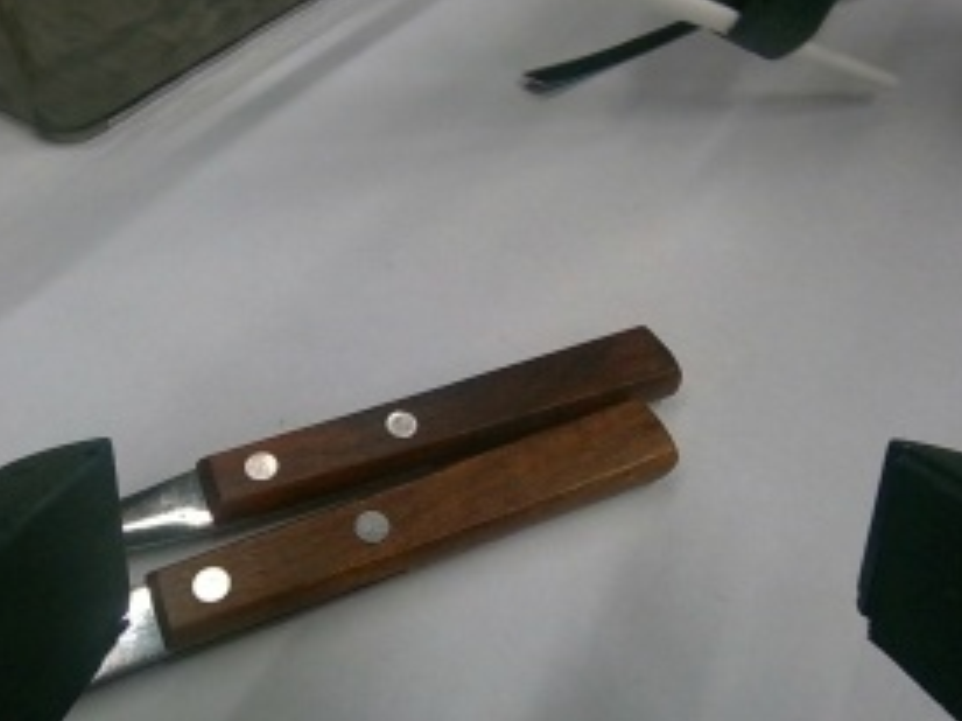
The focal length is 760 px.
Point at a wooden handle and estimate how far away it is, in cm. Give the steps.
Location: (578, 460)
Opposite edges: (160, 615), (666, 432)
Size in the image = √((666 − 160)² + (615 − 432)²) = 538 px
Real size ≈ 9.8 cm
Depth = focal length × real size / size in the image = 760 × 9.8 / 538 = 13.8 cm
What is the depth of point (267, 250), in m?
0.183
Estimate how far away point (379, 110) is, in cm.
22.2
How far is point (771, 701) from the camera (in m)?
0.131
